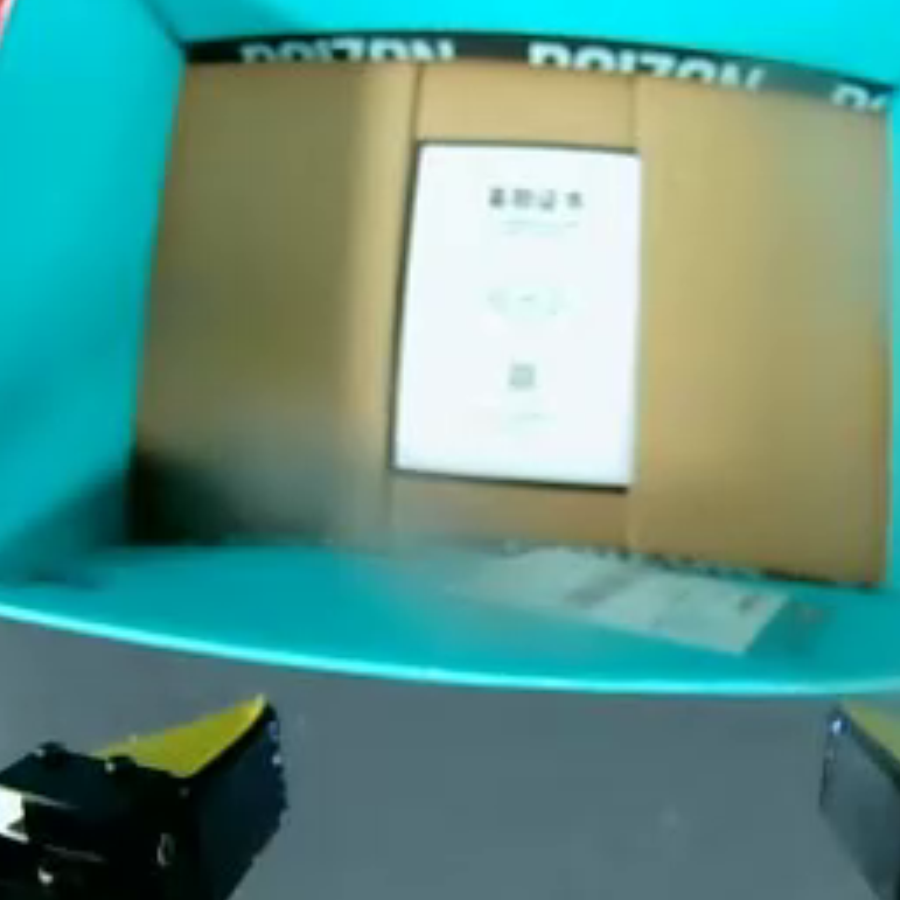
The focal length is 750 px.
### is the white label located at (520, 316) over 80 mm wide
Return JSON.
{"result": true}

### Next: overall length of the white label located at (520, 316). Use millimeters. Return JSON.
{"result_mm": 163}

### In this picture, how far from the camera is the white label located at (520, 316)? Use millimeters. Return JSON.
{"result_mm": 345}

